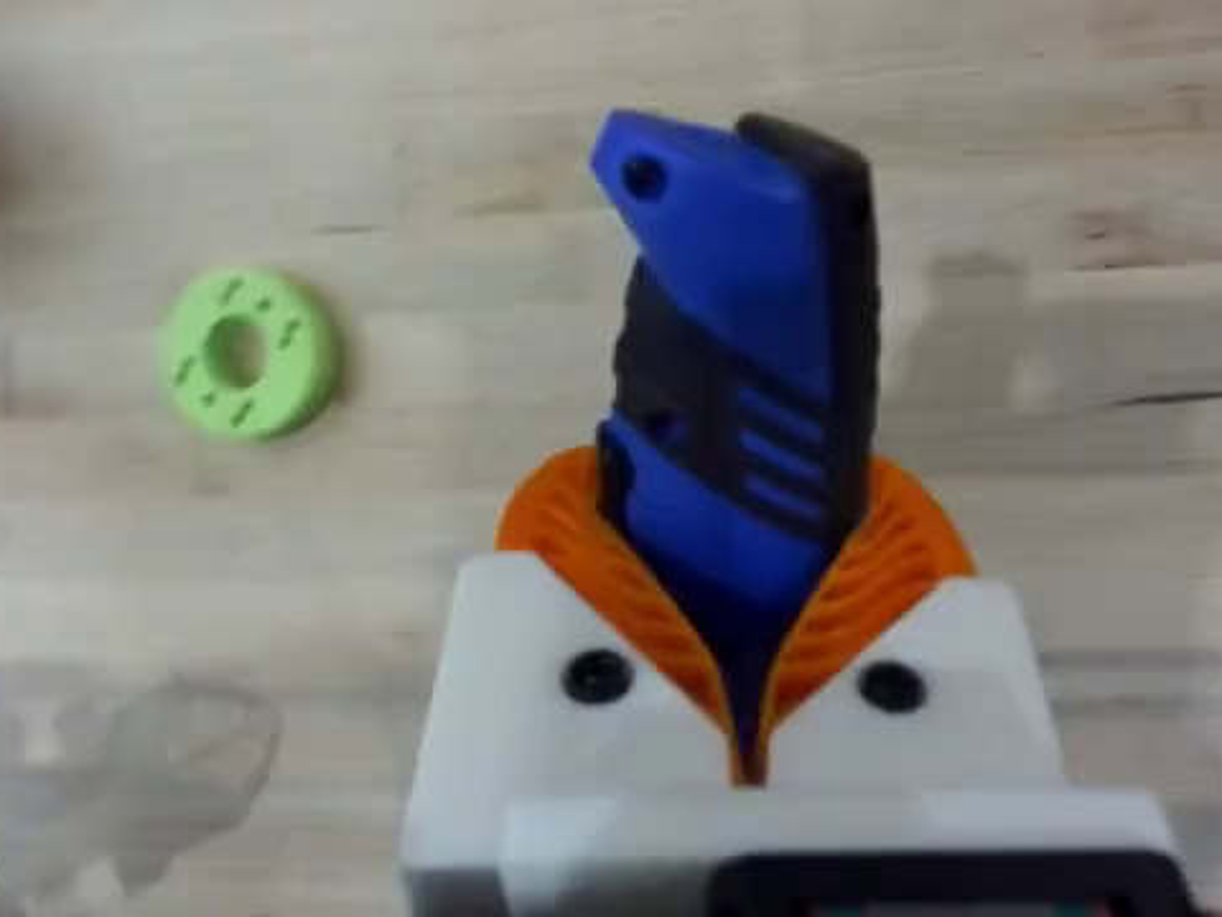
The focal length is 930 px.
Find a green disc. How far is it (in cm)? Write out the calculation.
Position in the image: (250, 347)
Edge pixels: (249, 271), (249, 439)
Span in the image = 439 - 271 = 168 px
Physical span ~ 8.8 cm
Depth = focal length * physical span / span in the image = 930 * 8.8 / 168 = 48.7 cm
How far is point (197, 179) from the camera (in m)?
0.51
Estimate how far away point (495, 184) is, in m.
0.48
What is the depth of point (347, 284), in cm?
49.3
